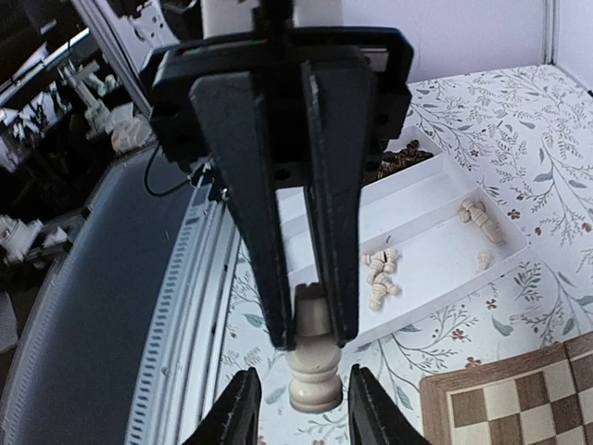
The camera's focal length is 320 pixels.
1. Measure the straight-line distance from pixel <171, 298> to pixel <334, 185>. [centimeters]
42.3 centimeters
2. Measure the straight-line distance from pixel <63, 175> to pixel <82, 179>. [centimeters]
22.7 centimeters
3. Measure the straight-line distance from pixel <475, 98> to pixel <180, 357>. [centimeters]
65.3 centimeters
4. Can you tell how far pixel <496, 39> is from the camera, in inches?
21.7 inches
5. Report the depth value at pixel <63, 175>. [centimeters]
278.1 centimeters
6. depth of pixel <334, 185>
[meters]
0.078 meters
